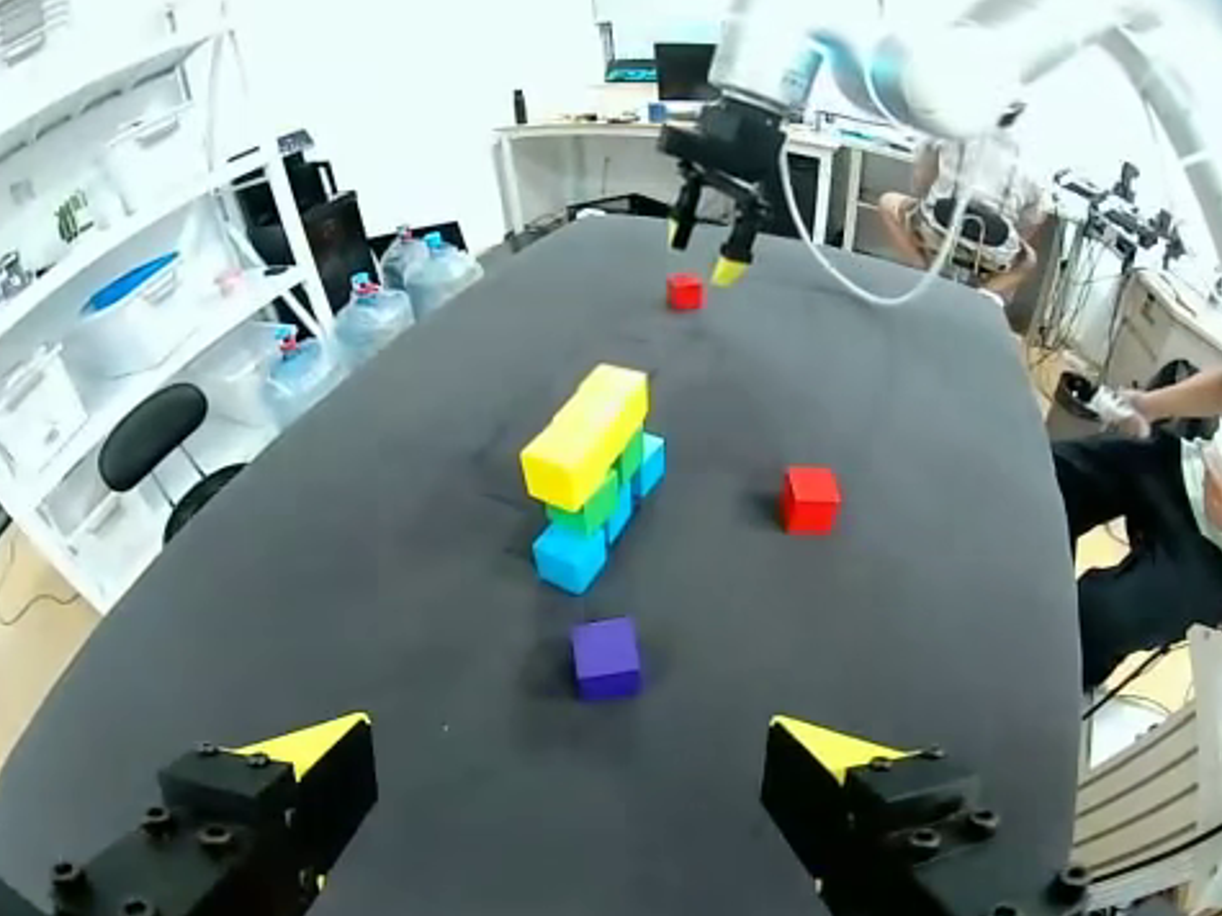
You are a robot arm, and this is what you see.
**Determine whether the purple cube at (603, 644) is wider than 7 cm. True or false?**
False.

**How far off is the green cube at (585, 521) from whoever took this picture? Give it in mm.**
It's about 289 mm away.

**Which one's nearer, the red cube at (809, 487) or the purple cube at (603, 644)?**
The closer one is the purple cube.

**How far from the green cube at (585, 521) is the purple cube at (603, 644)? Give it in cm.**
Estimated: 6.8 cm.

